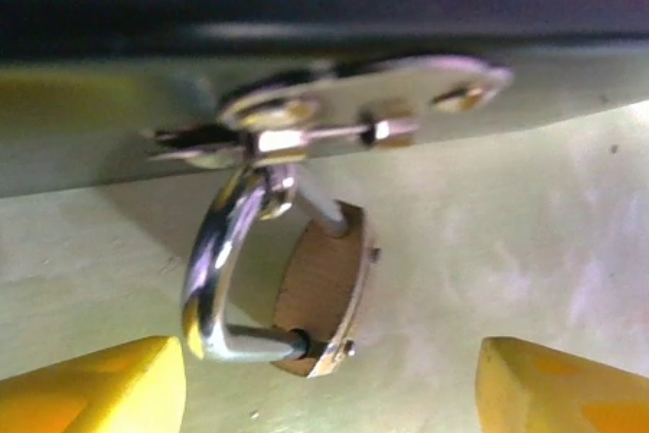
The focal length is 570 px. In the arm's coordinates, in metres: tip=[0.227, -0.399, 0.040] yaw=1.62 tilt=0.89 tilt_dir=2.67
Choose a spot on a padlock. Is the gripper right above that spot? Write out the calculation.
Padlock: pixel (320, 290)
Going straight down, the gripper lands at: (292, 324)
Offset right in the picture ≈ 0.005 m
Offset up in the picture ≈ 0.007 m
Picture right, in the arm's axes = (cos(yaw), sin(yaw)) = (cos(1.62), sin(1.62)) = (-0.049, 0.999)
Picture up, in the arm's axes = (-sin(yaw), cos(yaw)) = (-0.999, -0.049)
Move = offset right × picture right + offset up × picture up = 0.005 × (-0.049, 0.999) + 0.007 × (-0.999, -0.049) = (-0.007, 0.005) m
Goal = tip + move = (0.227, -0.399) + (-0.007, 0.005) = (0.220, -0.394) m
Distance to move = √((-0.007)² + 0.005²) = 0.009 m
Lined up (within 0.02 m)? 0.009 < 0.02, so yes
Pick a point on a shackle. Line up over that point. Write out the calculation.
Shackle: pixel (214, 267)
Going straight down, the gripper lands at: (292, 324)
Offset right in the picture ≈ -0.024 m
Offset up in the picture ≈ 0.010 m
Picture right, in the arm's axes = (cos(yaw), sin(yaw)) = (cos(1.62), sin(1.62)) = (-0.049, 0.999)
Picture up, in the arm's axes = (-sin(yaw), cos(yaw)) = (-0.999, -0.049)
Move = offset right × picture right + offset up × picture up = -0.024 × (-0.049, 0.999) + 0.010 × (-0.999, -0.049) = (-0.009, -0.024) m
Goal = tip + move = (0.227, -0.399) + (-0.009, -0.024) = (0.218, -0.423) m
Distance to move = √((-0.009)² + (-0.024)²) = 0.026 m
Lined up to begin with (within 0.02 m)? 0.026 ≥ 0.02, so no
